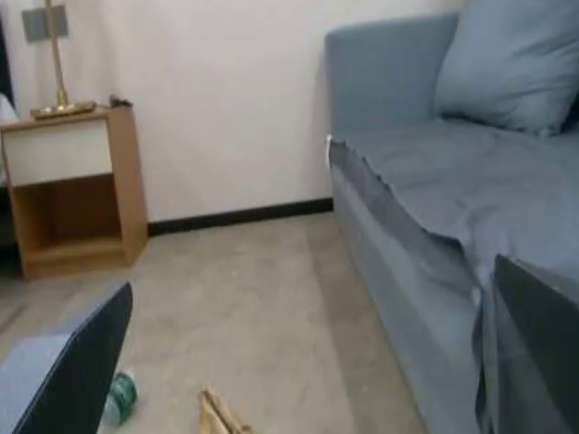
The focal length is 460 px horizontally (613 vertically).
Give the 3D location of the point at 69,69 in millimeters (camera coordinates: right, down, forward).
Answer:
(-916, -460, 1870)

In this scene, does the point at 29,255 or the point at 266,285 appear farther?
the point at 29,255

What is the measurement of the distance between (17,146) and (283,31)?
1061 mm

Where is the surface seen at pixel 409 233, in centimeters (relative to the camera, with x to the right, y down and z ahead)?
(18.9, 2.0, 72.2)

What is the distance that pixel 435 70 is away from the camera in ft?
5.812

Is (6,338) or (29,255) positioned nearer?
(6,338)

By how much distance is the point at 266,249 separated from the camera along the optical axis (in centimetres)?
170.3

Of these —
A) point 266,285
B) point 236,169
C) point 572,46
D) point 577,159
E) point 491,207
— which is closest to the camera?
point 491,207

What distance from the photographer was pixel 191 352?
111.6cm

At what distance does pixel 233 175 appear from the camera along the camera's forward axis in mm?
1990

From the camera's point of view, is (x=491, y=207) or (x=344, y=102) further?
(x=344, y=102)

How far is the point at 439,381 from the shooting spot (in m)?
0.625

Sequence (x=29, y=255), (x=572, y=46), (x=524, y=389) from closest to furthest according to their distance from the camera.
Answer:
(x=524, y=389), (x=572, y=46), (x=29, y=255)

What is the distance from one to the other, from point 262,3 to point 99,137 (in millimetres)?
768

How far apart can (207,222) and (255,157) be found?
11.88 inches

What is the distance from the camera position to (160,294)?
1.445 m

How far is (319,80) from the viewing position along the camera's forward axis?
194.1 centimetres

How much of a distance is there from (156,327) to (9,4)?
1.281 meters

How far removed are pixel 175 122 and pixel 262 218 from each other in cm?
48.6

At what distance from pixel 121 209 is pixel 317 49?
0.925 meters

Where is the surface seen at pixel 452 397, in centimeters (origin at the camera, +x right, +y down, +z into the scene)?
(20.9, 17.4, 58.4)

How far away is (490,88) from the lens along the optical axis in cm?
130.3

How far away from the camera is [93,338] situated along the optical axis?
0.323ft
